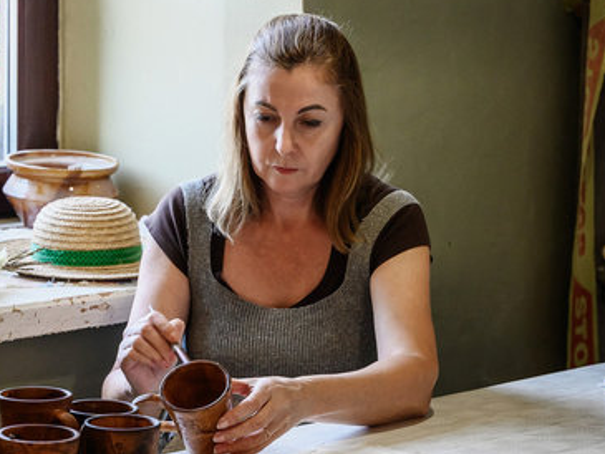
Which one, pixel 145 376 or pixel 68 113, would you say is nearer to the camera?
pixel 145 376

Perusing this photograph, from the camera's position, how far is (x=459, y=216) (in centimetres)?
359

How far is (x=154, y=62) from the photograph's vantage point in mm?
3487

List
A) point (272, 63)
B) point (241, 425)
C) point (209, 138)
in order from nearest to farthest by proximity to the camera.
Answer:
point (241, 425) → point (272, 63) → point (209, 138)

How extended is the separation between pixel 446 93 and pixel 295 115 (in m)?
0.99

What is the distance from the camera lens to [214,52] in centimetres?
333

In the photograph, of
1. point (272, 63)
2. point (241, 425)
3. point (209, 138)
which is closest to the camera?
point (241, 425)

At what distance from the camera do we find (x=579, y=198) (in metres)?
3.71

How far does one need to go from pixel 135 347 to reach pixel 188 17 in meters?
1.25

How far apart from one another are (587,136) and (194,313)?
4.41 ft

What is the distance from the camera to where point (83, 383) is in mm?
3118

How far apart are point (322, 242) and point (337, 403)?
0.47 m

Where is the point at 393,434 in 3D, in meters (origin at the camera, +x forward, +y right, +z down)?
(2.31, 0.14, 0.32)

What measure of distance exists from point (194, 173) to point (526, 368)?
103cm

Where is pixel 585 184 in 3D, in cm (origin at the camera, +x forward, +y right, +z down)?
(369, 69, -10)

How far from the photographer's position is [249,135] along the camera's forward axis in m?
2.63

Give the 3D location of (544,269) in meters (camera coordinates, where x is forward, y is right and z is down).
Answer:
(3.83, 0.61, 0.11)

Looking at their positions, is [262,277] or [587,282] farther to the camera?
[587,282]

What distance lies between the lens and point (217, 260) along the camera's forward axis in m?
2.69

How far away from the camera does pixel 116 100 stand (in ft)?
11.8

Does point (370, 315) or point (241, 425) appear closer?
point (241, 425)

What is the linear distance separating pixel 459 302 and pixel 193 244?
3.63ft

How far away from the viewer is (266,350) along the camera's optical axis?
104 inches
